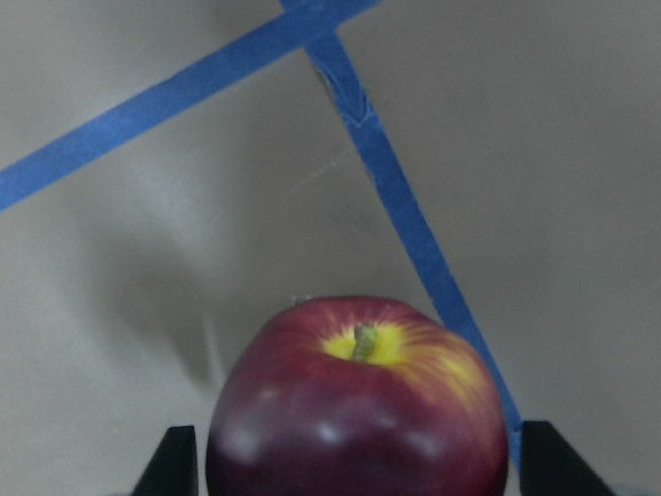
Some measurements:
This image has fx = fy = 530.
<question>How far off are the gripper fingertips from the dark maroon-red apple? [centimeters]</question>
<answer>4</answer>
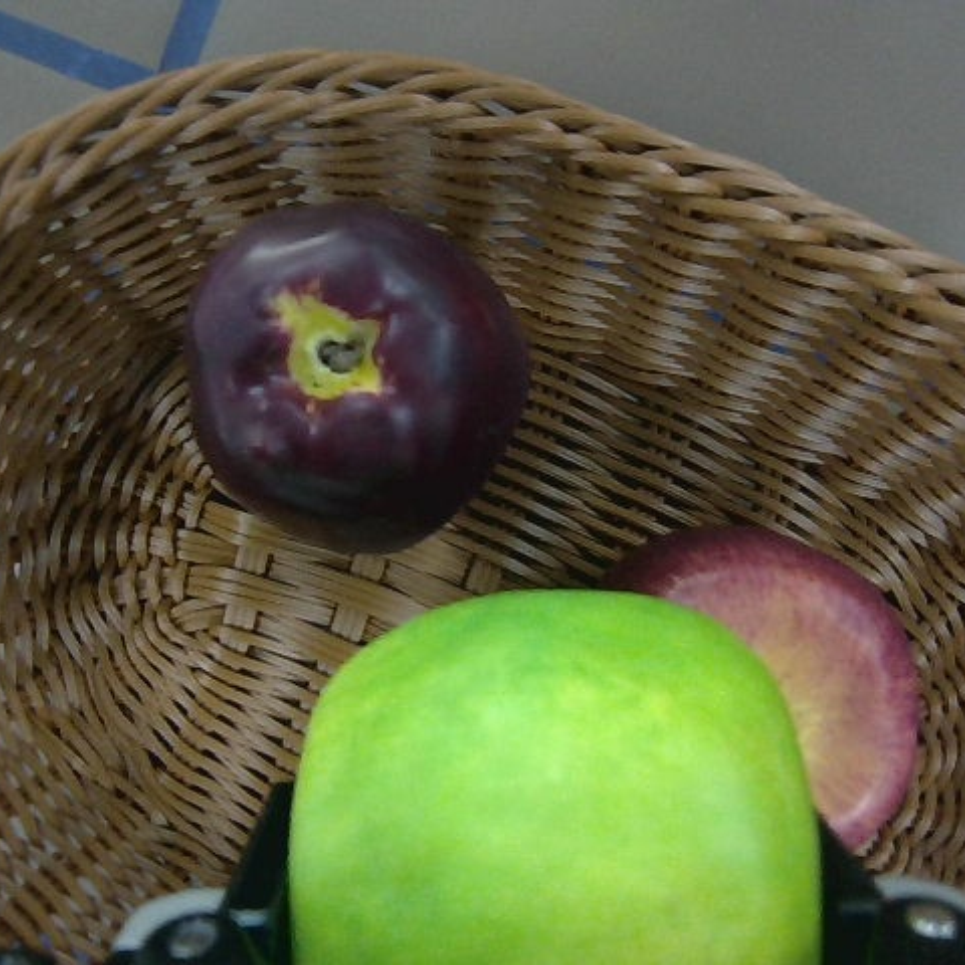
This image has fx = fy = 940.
<question>How far off are the gripper fingertips from the dark maroon-red apple near (356, 352)? [centimeters]</question>
<answer>9</answer>
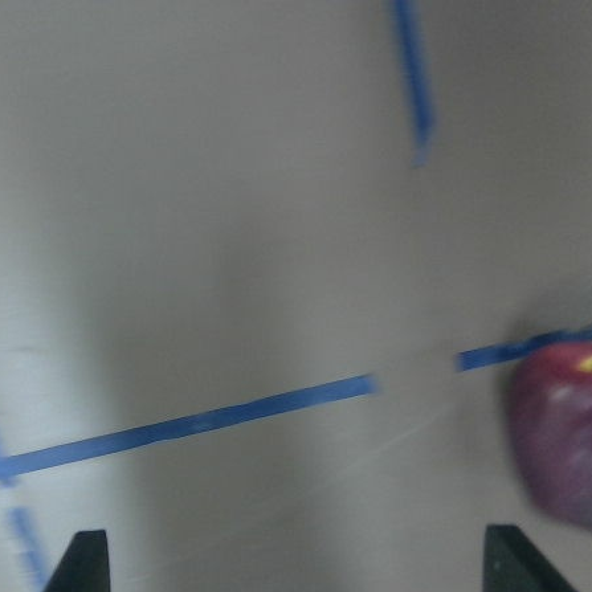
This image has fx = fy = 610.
<question>How far off are the gripper fingertips from the dark maroon-red apple? [centimeters]</question>
<answer>18</answer>
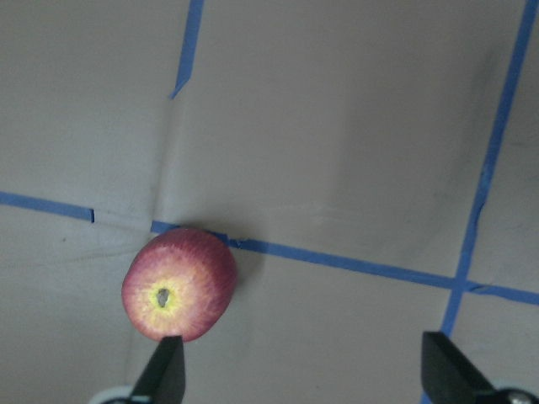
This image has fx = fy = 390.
<question>How far off are the gripper fingertips from the dark maroon-red apple? [centimeters]</question>
<answer>12</answer>
